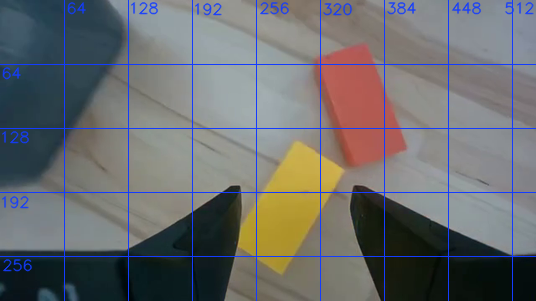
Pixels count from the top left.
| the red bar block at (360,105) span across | 3.1cm |
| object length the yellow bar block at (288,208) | 5.9cm |
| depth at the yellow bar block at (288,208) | 13.3cm |
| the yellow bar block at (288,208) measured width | 2.9cm |
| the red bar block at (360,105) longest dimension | 6.1cm |
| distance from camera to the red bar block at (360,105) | 13.9cm |
